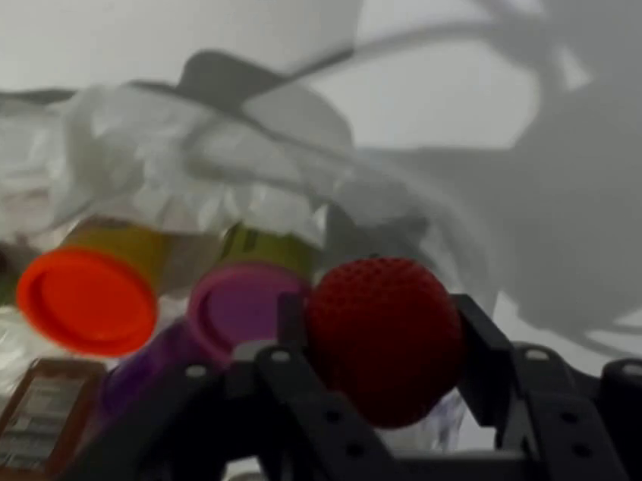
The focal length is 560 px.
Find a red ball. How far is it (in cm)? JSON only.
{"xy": [382, 314], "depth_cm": 14.3}
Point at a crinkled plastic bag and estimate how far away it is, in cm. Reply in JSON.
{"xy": [7, 164], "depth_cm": 18.8}
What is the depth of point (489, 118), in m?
0.207
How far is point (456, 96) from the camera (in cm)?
20.3
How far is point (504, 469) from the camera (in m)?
0.093
